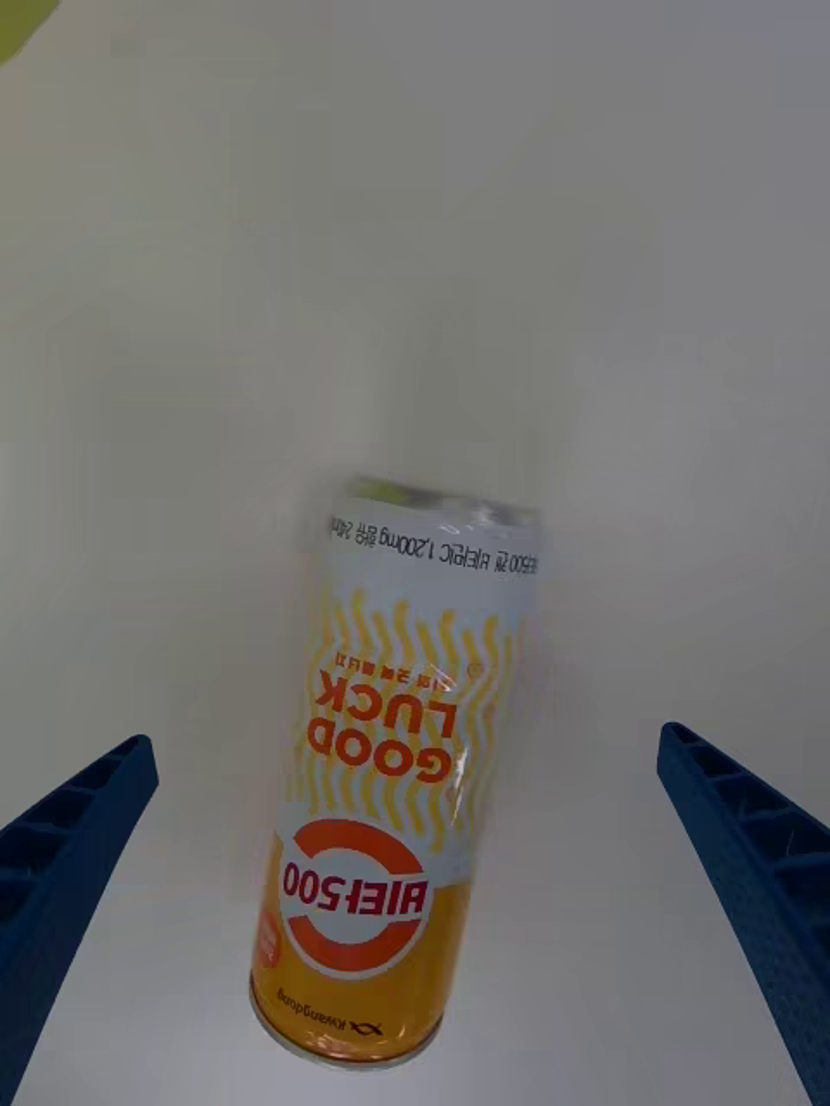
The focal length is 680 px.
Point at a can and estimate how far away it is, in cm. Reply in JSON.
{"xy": [415, 643], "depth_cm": 14.6}
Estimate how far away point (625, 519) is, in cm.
18.9
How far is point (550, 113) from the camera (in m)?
0.180
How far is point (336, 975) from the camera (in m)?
0.152
